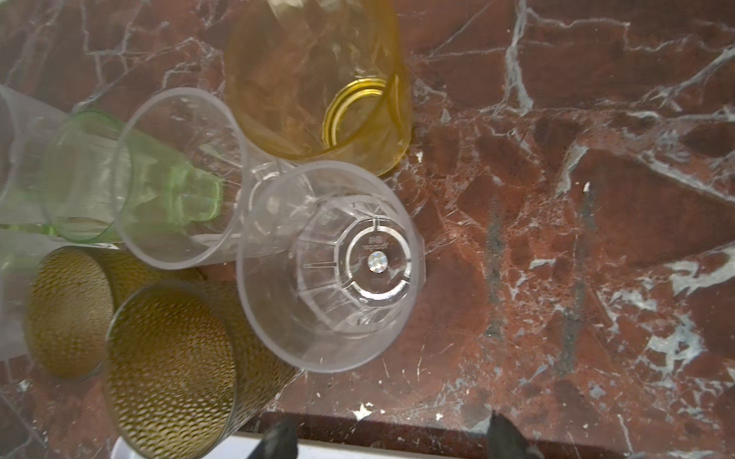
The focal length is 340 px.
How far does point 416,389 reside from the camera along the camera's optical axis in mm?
216

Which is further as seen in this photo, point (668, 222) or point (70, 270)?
point (70, 270)

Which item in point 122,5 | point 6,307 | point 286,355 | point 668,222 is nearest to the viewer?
point 286,355

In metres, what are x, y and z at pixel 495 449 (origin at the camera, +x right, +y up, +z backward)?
(0.033, -0.053, -0.084)

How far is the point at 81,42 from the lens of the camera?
0.336m

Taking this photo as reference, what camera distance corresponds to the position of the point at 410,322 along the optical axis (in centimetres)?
22.1

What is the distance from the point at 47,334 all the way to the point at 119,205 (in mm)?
103

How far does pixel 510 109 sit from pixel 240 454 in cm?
29.4

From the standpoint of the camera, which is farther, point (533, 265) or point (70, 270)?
point (70, 270)

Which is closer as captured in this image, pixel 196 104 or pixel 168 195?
pixel 196 104

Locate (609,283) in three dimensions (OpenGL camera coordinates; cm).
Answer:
(14.0, -2.9, -18.6)

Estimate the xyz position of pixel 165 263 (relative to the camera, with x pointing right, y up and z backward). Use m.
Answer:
(-0.098, -0.016, -0.173)

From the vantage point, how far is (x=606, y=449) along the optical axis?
0.181 metres

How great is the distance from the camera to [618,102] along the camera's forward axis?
0.628 ft

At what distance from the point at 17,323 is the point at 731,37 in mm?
437

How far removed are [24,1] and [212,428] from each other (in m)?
0.450

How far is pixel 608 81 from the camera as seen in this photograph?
194 mm

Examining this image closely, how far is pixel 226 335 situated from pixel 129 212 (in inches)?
3.46

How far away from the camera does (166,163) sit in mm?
204

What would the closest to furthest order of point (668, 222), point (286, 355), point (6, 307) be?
point (286, 355)
point (668, 222)
point (6, 307)

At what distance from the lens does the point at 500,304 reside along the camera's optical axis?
0.204 metres

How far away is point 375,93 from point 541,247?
0.146 m

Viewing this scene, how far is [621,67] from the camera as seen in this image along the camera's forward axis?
0.630ft
